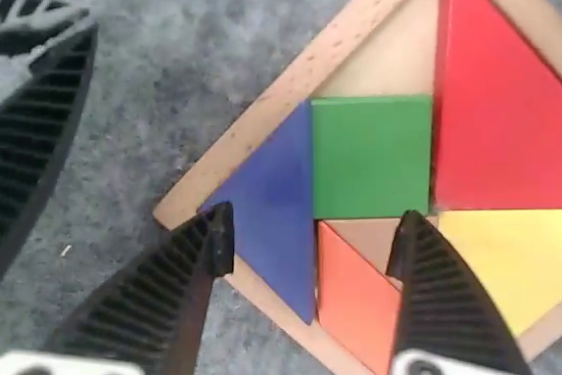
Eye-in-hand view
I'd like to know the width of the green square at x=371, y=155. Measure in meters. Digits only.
0.034
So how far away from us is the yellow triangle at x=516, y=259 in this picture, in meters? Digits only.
0.140
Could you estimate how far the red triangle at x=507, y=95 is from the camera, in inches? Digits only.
5.2
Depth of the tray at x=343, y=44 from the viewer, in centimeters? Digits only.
13.2
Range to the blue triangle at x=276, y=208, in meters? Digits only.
0.139
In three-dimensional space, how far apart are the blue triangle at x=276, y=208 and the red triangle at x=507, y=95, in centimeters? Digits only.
7.3
